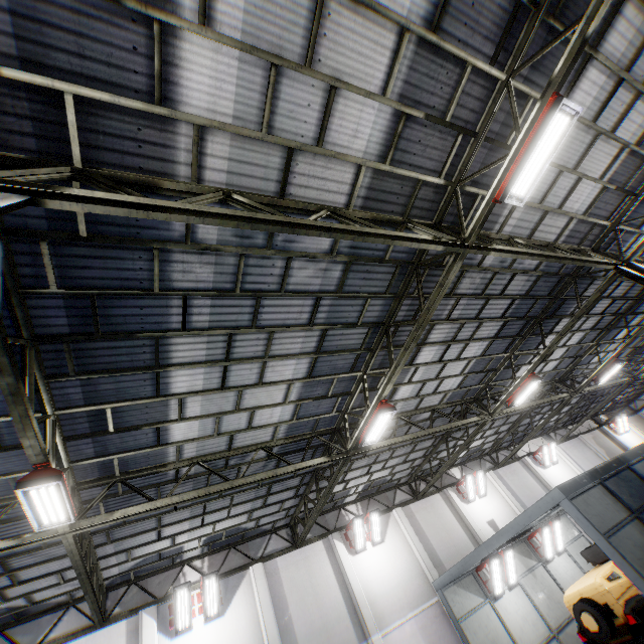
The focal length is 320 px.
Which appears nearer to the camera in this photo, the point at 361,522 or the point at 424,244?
the point at 424,244

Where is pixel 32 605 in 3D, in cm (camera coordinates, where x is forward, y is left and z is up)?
(1067, 959, -939)

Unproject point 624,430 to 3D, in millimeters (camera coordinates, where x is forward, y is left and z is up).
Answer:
(29500, -27702, -9910)

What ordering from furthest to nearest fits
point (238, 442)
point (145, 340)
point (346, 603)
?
point (346, 603)
point (238, 442)
point (145, 340)

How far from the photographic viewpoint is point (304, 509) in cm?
1405

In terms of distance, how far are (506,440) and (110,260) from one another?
2610 centimetres

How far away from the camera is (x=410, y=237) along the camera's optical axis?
585cm

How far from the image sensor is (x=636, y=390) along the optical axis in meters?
31.7

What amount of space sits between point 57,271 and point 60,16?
3177 millimetres

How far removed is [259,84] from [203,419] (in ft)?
24.0

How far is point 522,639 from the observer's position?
12797 mm

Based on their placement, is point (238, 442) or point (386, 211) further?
point (238, 442)

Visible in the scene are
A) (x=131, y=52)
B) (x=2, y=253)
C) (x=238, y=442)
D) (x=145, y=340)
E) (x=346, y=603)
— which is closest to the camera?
(x=131, y=52)

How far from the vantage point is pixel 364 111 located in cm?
531

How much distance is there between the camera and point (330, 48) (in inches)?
181

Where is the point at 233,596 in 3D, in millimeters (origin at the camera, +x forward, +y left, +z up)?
(12969, 3546, -11044)

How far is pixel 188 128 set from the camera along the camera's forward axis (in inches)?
178

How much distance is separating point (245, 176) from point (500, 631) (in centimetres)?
1851

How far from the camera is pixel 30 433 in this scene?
5.18 meters

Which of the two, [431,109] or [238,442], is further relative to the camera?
[238,442]

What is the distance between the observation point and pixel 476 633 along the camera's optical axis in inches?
494

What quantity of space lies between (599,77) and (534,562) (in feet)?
63.3

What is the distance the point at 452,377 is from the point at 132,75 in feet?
41.8
